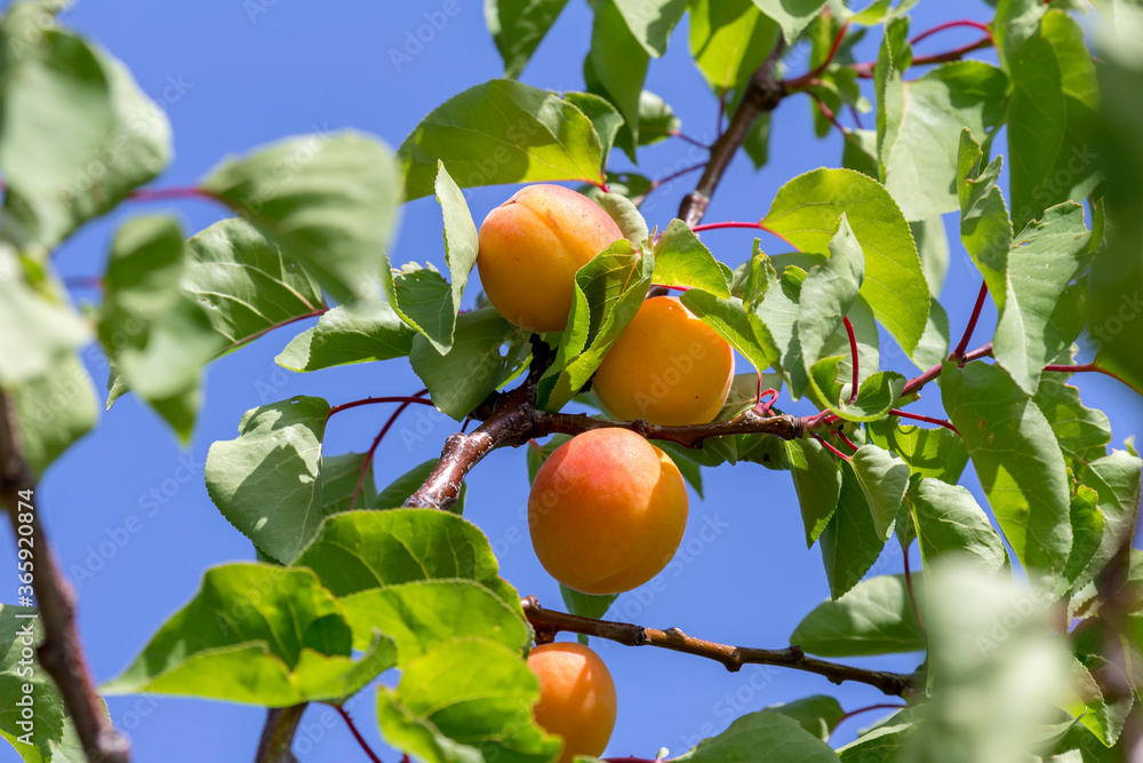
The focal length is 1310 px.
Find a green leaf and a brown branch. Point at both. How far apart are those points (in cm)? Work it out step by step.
Green leaf: at (255, 643), depth ≈ 29.4 cm
Brown branch: at (709, 648), depth ≈ 41.0 cm
Gap across the image ≈ 11.7 cm
Depth gap = 41.0 - 29.4 = 11.6 cm
Total distance = sqrt(gap across the image^2 + depth gap^2) = sqrt(11.7^2 + 11.6^2) = 16.5 cm
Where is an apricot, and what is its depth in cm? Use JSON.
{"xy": [607, 511], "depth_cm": 40.2}
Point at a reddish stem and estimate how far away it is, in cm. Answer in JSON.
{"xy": [376, 445], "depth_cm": 47.2}
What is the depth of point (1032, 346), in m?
0.38
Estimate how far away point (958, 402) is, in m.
0.41
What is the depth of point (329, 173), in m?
0.28
